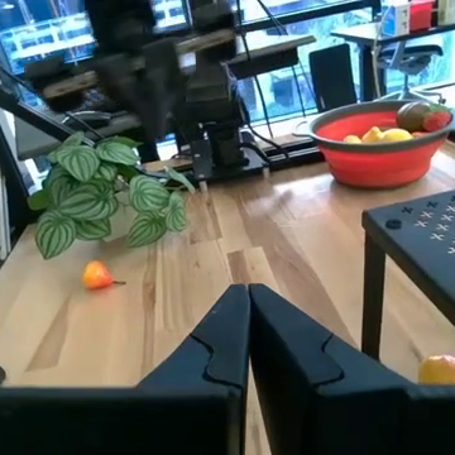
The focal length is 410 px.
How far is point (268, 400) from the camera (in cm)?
8.2
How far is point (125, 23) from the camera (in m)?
0.342
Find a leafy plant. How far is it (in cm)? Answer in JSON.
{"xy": [95, 182], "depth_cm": 52.3}
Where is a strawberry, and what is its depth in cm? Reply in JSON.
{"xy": [437, 118], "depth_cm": 55.2}
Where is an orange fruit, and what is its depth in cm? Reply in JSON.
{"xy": [442, 370], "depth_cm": 27.9}
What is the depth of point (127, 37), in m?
0.344
